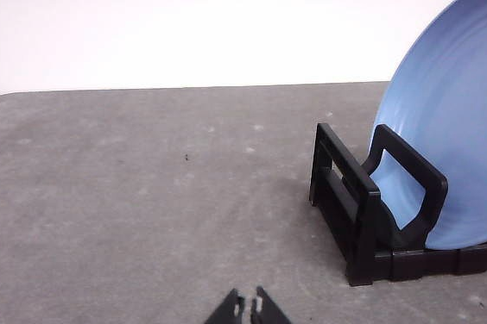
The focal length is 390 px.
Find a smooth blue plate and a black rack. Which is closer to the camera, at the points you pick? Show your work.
Smooth blue plate: at (447, 98), depth ≈ 32.8 cm
Black rack: at (378, 250), depth ≈ 28.2 cm
Comparison: 28.2 < 32.8
Answer: black rack
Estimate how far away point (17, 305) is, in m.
0.272
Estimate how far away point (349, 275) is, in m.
0.286
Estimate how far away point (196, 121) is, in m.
0.559
